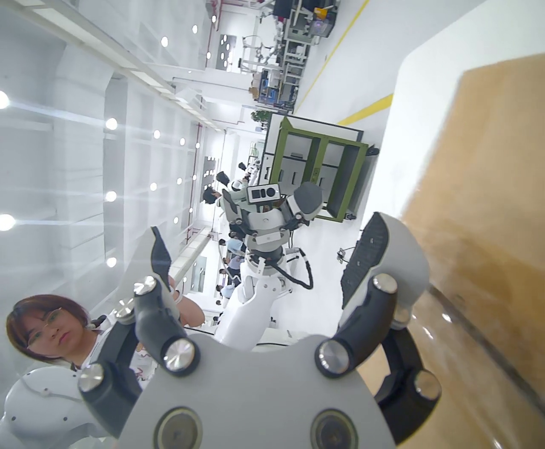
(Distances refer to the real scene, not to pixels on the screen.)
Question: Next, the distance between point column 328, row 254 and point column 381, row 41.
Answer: It's about 201.1 centimeters.

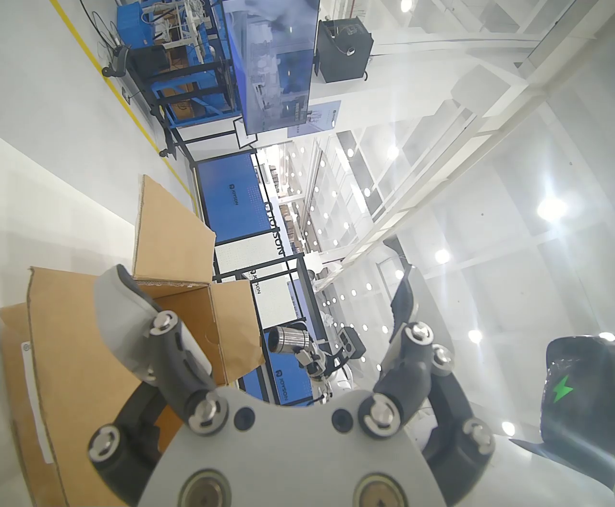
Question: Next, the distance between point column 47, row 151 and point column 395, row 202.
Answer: It's about 555.9 centimeters.

